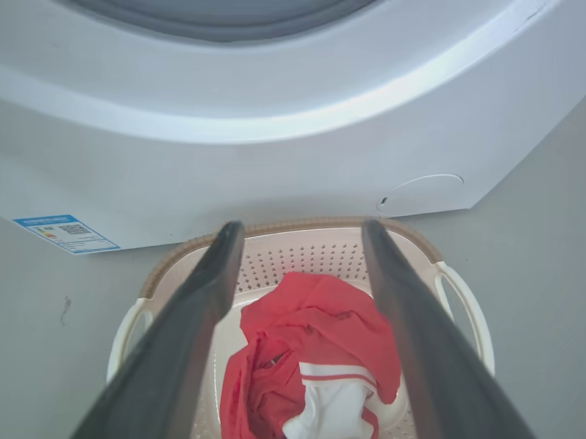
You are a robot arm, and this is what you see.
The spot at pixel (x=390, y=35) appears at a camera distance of 21.3 cm.
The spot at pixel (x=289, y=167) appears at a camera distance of 31.4 cm.
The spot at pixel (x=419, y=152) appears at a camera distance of 30.9 cm.
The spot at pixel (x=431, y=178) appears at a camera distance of 35.6 cm.
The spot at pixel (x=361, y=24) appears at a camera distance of 20.6 cm.
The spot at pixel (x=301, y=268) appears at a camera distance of 40.2 cm.
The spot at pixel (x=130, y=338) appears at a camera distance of 26.6 cm.
